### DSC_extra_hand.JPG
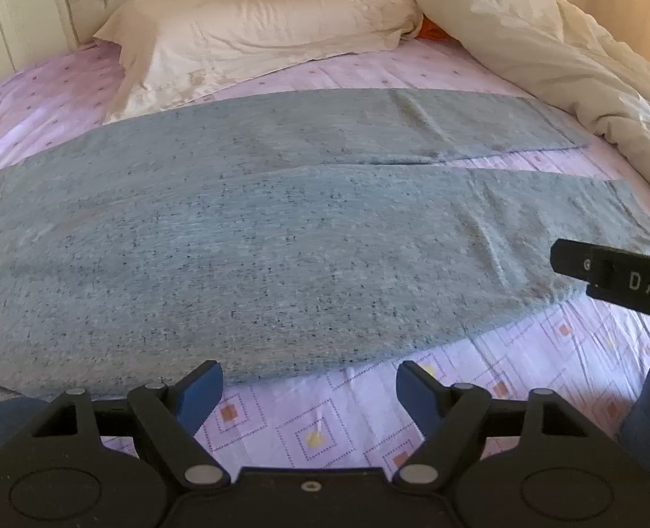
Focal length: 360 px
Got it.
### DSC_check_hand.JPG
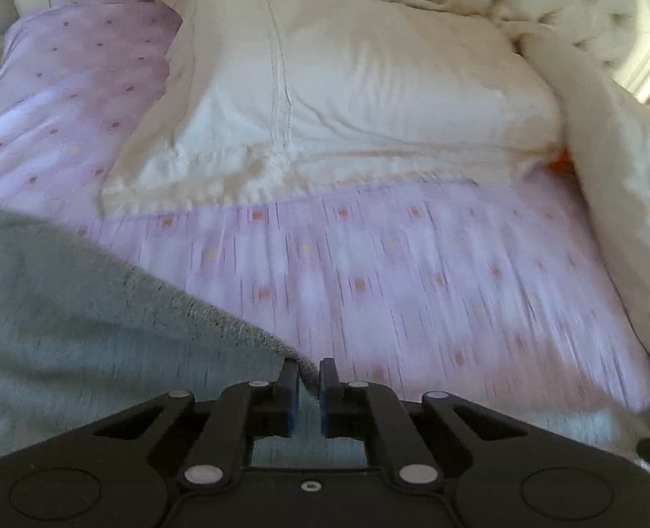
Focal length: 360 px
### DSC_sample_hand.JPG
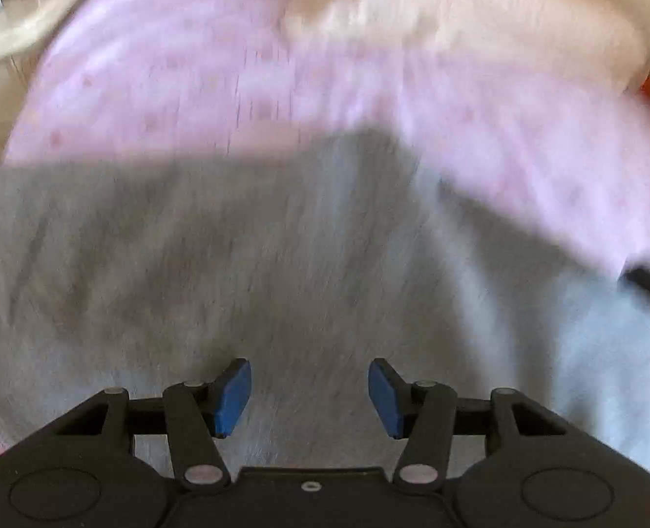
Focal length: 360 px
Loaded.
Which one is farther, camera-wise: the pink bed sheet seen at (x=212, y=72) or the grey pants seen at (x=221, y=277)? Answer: pink bed sheet
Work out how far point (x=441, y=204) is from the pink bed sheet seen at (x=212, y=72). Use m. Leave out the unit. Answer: 0.198
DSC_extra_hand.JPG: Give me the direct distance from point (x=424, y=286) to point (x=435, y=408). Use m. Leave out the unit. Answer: 0.170
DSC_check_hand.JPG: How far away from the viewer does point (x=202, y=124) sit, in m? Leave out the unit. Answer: 0.331
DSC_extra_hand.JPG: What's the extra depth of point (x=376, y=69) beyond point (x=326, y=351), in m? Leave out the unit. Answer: 0.304
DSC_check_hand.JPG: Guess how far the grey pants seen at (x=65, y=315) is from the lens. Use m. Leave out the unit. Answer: 0.207
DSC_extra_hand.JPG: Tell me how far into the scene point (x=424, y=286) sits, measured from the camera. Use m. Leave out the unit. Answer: 0.263
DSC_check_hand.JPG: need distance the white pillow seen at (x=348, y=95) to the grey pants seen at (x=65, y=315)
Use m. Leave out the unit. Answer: 0.337
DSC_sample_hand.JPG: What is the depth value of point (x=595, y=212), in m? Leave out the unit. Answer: 0.239
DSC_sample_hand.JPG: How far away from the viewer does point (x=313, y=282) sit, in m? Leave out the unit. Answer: 0.176
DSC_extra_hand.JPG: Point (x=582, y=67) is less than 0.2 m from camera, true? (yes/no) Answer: no
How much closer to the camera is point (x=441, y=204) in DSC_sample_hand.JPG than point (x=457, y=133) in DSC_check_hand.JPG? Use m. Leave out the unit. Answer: 0.235
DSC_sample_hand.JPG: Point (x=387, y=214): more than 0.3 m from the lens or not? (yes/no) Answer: no
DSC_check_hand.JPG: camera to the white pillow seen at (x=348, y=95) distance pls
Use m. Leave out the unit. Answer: 0.365
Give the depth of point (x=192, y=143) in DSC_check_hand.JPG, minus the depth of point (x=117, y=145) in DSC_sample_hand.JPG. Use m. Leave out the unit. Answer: 0.130
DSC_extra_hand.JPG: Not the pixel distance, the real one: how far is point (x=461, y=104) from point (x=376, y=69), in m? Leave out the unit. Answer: 0.158
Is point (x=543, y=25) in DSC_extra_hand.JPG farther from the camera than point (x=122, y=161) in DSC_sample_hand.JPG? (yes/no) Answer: yes
